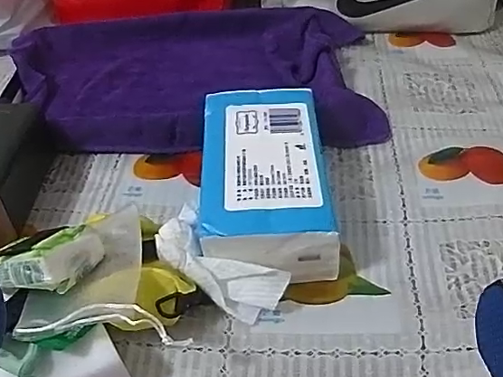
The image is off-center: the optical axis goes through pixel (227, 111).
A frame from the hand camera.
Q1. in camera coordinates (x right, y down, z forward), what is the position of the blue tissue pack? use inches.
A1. (0.6, 2.3, 14.1)

